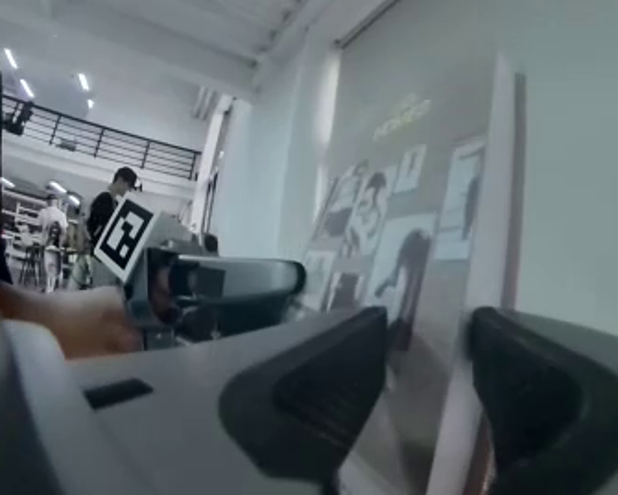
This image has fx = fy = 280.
The estimated depth of point (x=294, y=194) from the camera is 1.4 m.
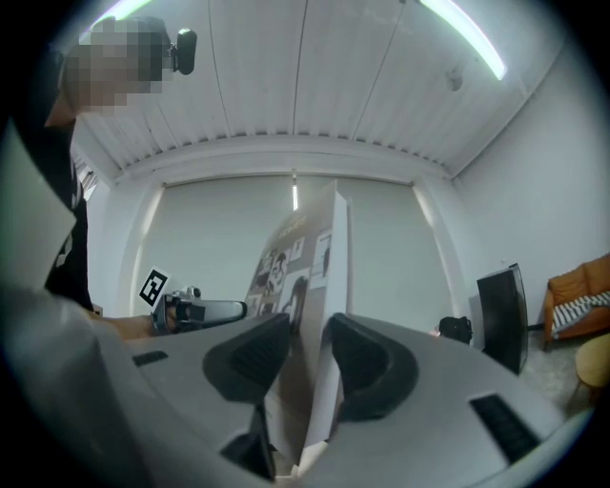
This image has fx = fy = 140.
The estimated depth of point (x=256, y=189) from the camera is 1.4 m.
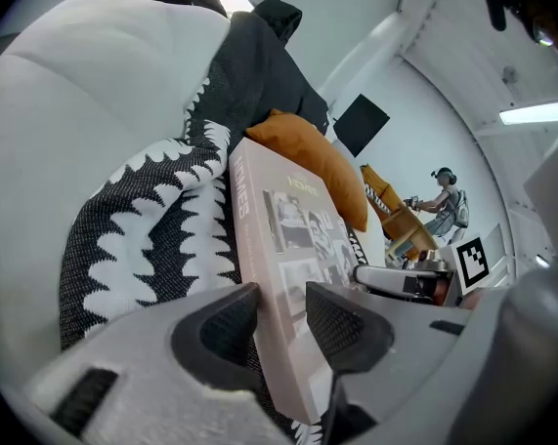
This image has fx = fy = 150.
The estimated depth of point (x=371, y=171) from the camera is 2.1 m.
